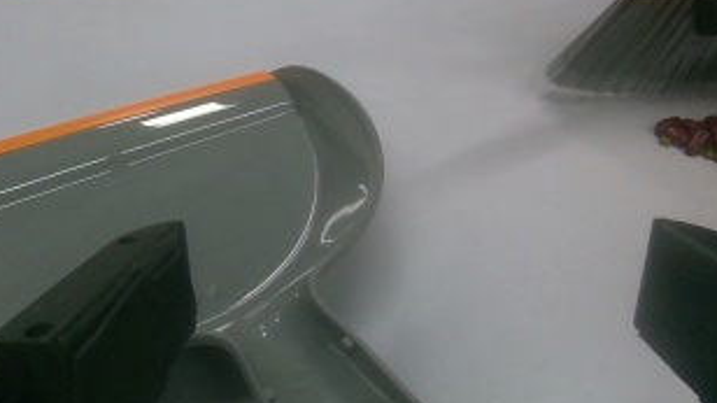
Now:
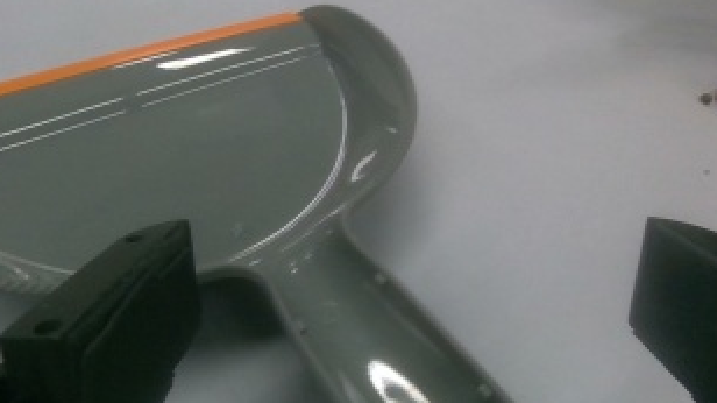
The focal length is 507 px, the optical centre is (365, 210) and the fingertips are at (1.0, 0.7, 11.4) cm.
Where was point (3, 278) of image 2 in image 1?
out of view
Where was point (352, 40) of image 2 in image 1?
[322, 98]
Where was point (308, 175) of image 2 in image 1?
[279, 237]
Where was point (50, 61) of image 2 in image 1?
[35, 121]
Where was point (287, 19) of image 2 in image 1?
[262, 78]
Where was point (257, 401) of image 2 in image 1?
out of view
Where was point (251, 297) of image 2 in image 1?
[222, 364]
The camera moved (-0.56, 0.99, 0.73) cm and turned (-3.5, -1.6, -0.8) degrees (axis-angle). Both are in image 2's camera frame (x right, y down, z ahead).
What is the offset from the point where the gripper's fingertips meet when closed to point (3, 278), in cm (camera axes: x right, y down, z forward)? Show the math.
Same point in image 1: out of view, so can't triangulate
Estimated depth ~ 14.1 cm
Right of the camera = (x - centre x) * depth / focal length = (3 - 365) * 14.1 / 507 = -10.1 cm
Down from the camera = (y - centre y) * depth / focal length = (278 - 210) * 14.1 / 507 = 1.9 cm
Offset = (right, down, depth) - fingertips = (-10.1, 1.9, 14.1) - (1.0, 0.7, 11.4) = (-11.1, 1.2, 2.7) cm
Would the fingertips close on that exact spot? no
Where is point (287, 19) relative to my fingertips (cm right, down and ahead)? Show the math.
Same point in image 1: (262, 78)
Lens distortion: small
With the camera's turn undone = (262, 78) rotated by (3.5, 1.6, 0.8) degrees = (277, 44)
Parallax in y = 44 - 19 = 25 px
Pixels from centre = 44 - 210 = -166 px
Depth = (focal length * move down - pixels from centre * move ahead) / parallax = (507 * 0.99 - (-166) * 0.73) / 25 = (501.93 - (-121.18)) / 25 = 623.11 / 25 = 24.9 cm
Right of the camera = (x - centre x) * depth / focal length = (287 - 365) * 24.9 / 507 = -3.8 cm
Down from the camera = (y - centre y) * depth / focal length = (19 - 210) * 24.9 / 507 = -9.4 cm
Offset = (right, down, depth) - fingertips = (-3.8, -9.4, 24.9) - (1.0, 0.7, 11.4) = (-4.8, -10.1, 13.5) cm
Would the fingertips close on that exact spot? no
